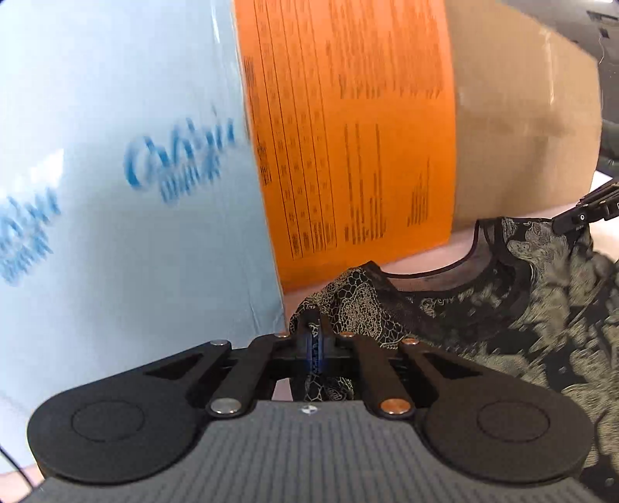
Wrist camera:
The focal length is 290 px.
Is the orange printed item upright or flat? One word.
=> Upright
Depth of the orange printed box at 348,136 from the viewer (mm)?
=> 198
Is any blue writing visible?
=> Yes, there is blue writing on the pale blue surface at left.
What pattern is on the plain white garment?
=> It's black with a pale floral pattern.
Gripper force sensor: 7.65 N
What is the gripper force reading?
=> 7.65 N
In this picture, how far from the camera is the point at 345,71 (mm)?
=> 175
